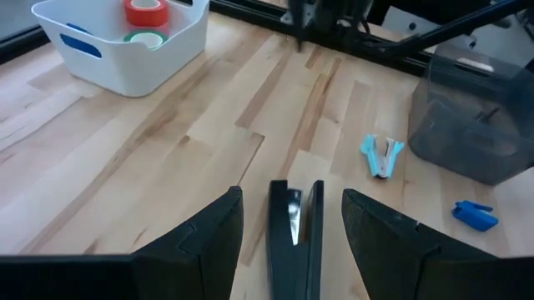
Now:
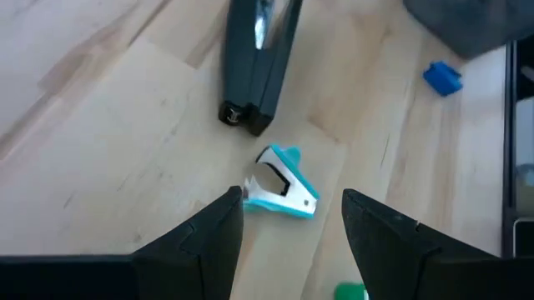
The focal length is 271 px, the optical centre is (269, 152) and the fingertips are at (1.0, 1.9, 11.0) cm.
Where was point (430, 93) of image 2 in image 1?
[468, 231]
